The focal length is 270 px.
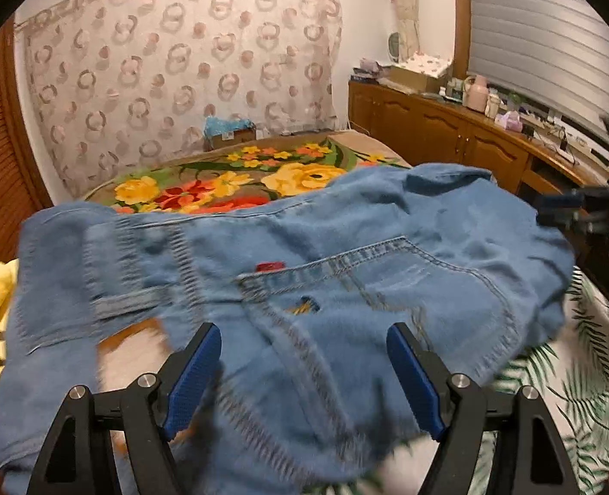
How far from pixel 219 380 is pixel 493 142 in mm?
1474

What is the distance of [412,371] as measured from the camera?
0.262ft

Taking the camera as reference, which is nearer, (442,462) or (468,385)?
(442,462)

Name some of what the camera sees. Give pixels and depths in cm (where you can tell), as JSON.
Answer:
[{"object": "wooden sideboard", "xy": [460, 135], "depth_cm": 119.0}, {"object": "floral blanket", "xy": [232, 182], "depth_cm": 93.4}, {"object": "leaf-print sheet", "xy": [581, 380]}]

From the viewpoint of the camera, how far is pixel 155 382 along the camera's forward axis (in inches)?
2.54

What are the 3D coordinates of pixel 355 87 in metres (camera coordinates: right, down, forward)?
(0.409, -1.296, 1.833)

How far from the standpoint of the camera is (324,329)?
4.97 inches

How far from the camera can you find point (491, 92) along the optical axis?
1.14 m

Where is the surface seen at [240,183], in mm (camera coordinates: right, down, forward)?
(-233, -234, 928)

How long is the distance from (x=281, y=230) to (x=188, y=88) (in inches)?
70.85

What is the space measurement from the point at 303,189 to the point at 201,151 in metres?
1.24

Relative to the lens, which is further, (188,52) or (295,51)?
(295,51)

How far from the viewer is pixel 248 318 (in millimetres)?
137

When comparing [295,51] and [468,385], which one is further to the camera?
[295,51]

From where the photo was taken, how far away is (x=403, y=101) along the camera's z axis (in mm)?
1481

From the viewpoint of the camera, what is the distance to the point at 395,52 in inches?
65.45

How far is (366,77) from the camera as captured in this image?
1729 mm

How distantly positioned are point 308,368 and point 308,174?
924mm
